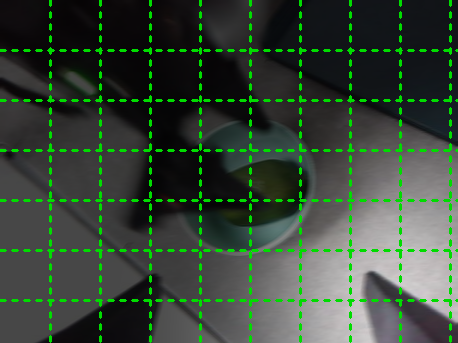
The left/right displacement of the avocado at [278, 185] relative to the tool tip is 1.3 cm to the right.
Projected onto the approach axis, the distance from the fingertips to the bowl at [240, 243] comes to 18.0 cm.
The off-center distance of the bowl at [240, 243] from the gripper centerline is 1.9 cm to the left.
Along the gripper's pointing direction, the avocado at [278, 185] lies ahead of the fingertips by 18.2 cm.
